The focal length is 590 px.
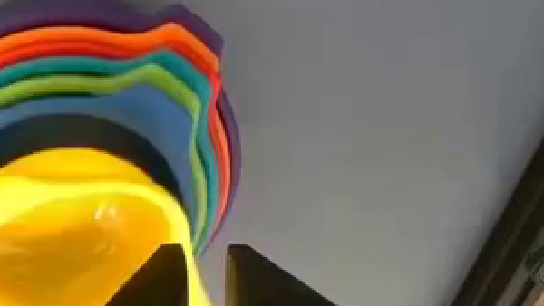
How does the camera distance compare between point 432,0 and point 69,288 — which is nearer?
point 69,288

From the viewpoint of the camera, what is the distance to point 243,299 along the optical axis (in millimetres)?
86

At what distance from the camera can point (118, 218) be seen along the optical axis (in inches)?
4.90

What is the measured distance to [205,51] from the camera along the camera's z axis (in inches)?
5.36

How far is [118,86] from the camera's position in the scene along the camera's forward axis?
0.12 meters

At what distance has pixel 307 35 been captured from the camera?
204 millimetres

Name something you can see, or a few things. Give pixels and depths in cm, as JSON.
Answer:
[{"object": "measuring cups", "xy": [58, 180], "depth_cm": 11.1}, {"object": "yellow cup", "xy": [51, 261], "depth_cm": 12.5}]

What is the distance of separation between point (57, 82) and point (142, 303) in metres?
0.06

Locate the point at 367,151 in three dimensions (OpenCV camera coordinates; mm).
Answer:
(34, -1, 233)

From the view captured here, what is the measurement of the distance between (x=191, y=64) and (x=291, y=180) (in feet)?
0.34

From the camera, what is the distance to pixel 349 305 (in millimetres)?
265

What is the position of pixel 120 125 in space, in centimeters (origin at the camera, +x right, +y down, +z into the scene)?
(-3.2, -0.6, 12.1)

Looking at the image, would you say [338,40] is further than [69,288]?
Yes

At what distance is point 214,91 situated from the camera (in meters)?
0.14

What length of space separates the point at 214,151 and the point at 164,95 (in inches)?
0.89

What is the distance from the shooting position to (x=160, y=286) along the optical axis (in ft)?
0.27

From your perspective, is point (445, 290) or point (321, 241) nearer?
point (321, 241)

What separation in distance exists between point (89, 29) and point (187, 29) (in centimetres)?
2.2
